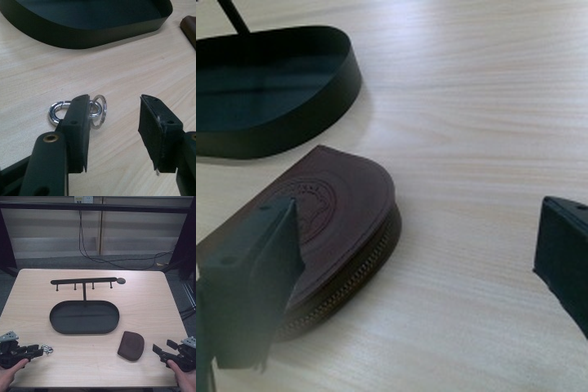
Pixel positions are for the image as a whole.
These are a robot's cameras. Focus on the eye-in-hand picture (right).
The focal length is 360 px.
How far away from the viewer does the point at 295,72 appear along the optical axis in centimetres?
35.2

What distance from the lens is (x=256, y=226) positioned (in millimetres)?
82

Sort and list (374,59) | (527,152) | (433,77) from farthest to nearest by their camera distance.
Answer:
(374,59)
(433,77)
(527,152)

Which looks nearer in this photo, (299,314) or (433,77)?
(299,314)

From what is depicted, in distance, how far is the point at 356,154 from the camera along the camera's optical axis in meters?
0.251

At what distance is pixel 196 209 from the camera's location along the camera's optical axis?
0.255 metres

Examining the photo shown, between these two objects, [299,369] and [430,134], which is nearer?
[299,369]

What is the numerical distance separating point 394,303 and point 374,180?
64mm

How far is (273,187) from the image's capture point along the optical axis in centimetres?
20.8

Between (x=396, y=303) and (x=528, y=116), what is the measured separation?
14.8 cm

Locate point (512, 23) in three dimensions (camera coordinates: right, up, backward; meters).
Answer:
(0.106, 0.152, -0.313)

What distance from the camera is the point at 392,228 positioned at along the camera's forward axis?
0.187 m

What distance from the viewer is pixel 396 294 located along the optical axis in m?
0.175

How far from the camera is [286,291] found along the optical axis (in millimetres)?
91

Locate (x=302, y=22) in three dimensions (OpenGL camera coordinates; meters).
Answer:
(-0.112, 0.218, -0.441)

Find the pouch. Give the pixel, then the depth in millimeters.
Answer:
(339, 209), 184 millimeters

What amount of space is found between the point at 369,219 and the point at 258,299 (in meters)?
0.103

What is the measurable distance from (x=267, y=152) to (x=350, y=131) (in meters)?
0.066
